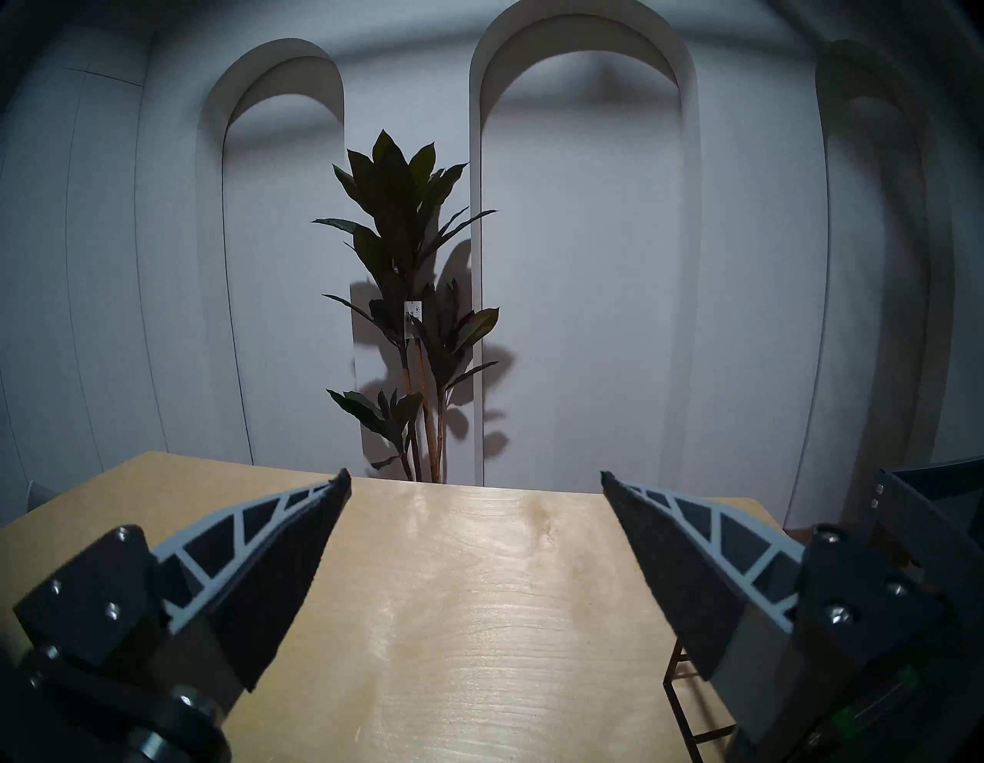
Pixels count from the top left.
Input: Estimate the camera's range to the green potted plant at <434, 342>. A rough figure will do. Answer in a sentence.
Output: It's roughly 134 centimetres from the lens.
